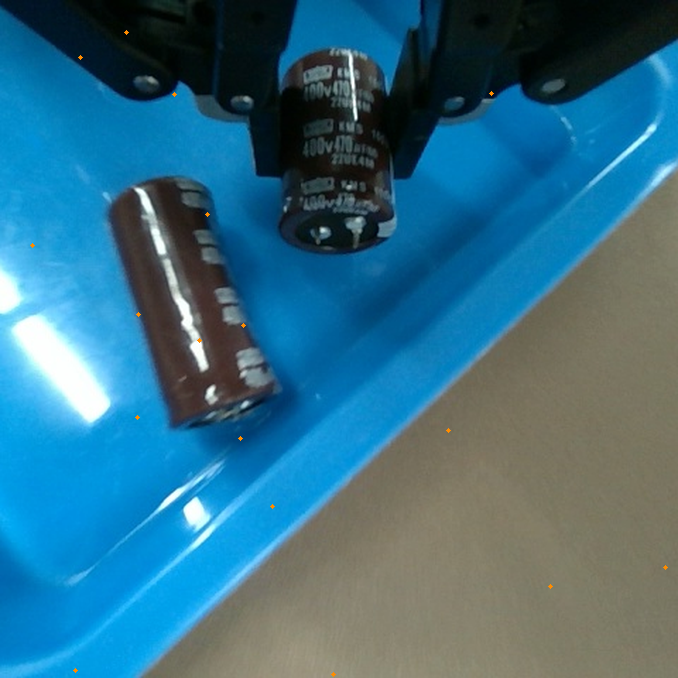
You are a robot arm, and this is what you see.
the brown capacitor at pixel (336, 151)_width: 1.1 inches
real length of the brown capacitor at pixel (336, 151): 2.0 inches
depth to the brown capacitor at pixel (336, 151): 5.2 inches
